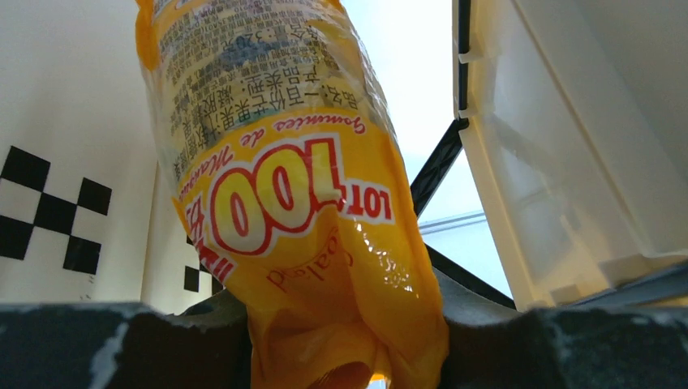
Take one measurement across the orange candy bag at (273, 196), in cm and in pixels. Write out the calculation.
Physical span ≈ 5.4 cm
Edges: (183, 223), (401, 160)
Apparent span = √((401 − 183)² + (223 − 160)²) = 227 px
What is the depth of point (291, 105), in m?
0.079
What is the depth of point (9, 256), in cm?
10.5
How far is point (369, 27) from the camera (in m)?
0.468
